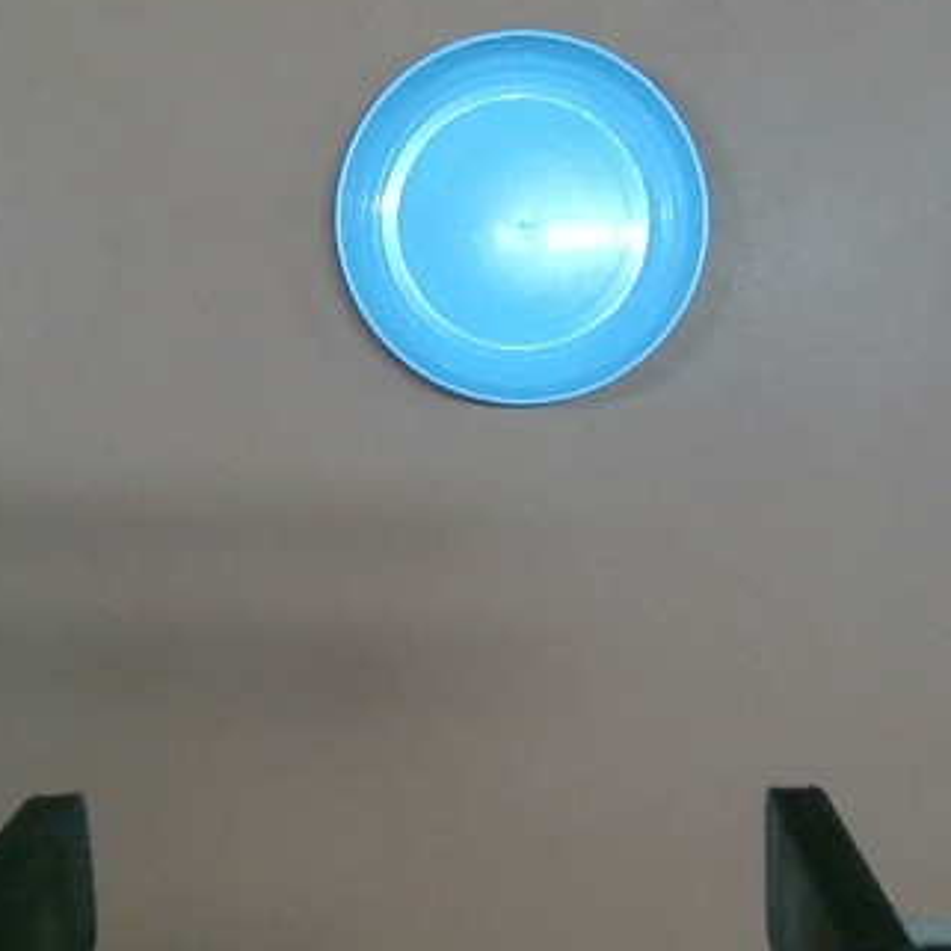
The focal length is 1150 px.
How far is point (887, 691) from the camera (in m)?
0.639
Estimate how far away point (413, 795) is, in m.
0.645
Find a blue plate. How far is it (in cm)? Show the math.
Pixel: (522, 205)
Opposite edges: (521, 31), (521, 404)
Span in the image = 404 - 31 = 373 px
Real span: about 19.9 cm
Distance from the camera = focal length * real span / span in the image = 1150 * 19.9 / 373 = 61.4 cm
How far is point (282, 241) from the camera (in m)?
0.636
